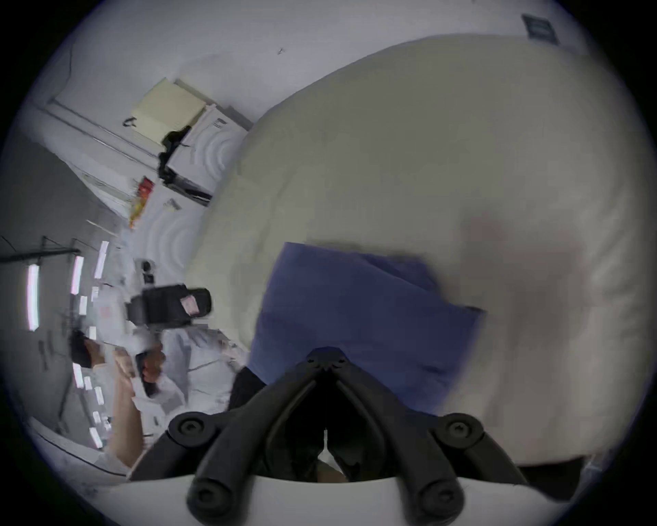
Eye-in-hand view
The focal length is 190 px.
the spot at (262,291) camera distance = 313 mm.
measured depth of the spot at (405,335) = 147 mm.
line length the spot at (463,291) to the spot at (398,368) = 85 mm.
